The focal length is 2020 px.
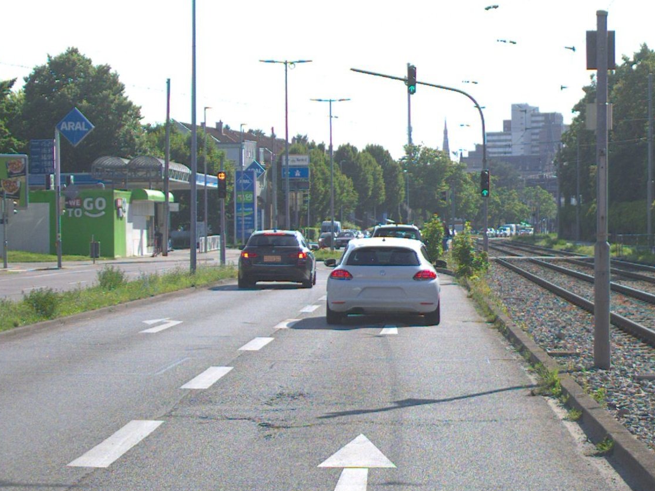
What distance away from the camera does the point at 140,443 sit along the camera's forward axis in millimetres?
14258

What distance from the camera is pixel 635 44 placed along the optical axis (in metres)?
20.5

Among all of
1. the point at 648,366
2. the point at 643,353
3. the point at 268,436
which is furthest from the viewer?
the point at 643,353

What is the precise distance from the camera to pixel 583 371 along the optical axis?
19793 millimetres

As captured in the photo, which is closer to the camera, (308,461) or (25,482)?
(25,482)

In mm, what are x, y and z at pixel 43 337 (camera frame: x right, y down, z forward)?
(-3746, 1209, 26797)

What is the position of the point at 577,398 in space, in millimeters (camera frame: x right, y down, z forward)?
(2157, 1314, 17337)

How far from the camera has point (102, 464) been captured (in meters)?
13.0

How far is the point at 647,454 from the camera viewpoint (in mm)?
12629

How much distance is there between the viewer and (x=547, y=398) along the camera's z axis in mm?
17589

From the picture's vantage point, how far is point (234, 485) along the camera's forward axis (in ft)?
39.6

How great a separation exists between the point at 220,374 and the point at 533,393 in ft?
12.0

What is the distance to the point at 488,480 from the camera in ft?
40.5

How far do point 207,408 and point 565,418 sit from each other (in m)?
3.06

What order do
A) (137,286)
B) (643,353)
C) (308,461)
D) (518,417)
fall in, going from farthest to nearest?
(137,286) > (643,353) > (518,417) > (308,461)

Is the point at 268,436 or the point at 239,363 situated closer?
the point at 268,436

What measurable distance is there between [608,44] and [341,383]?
14.6 feet

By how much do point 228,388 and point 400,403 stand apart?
2.28m

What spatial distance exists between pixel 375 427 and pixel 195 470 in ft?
9.47

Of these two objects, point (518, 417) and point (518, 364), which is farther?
point (518, 364)

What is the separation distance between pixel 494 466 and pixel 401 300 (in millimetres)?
17528

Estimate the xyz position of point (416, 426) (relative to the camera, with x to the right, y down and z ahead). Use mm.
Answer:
(676, 1369, 15302)

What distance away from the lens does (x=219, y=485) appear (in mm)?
11948
